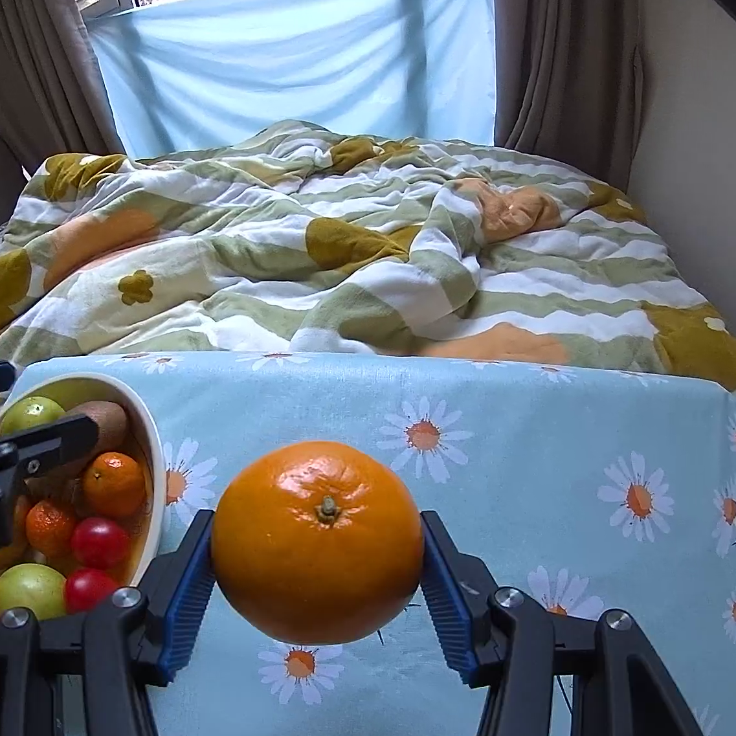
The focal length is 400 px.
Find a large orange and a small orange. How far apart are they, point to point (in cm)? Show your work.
Large orange: pixel (318, 545), depth: about 8.6 cm
Small orange: pixel (113, 481), depth: about 19.5 cm
Offset in the image plane: about 11.0 cm
Depth offset = 19.5 - 8.6 = 10.9 cm
Straight-line distance = sqrt(offset in the image plane^2 + depth offset^2) = sqrt(11.0^2 + 10.9^2) = 15.5 cm
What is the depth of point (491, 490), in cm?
20.0
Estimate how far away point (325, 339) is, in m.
0.419
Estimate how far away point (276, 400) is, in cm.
25.1
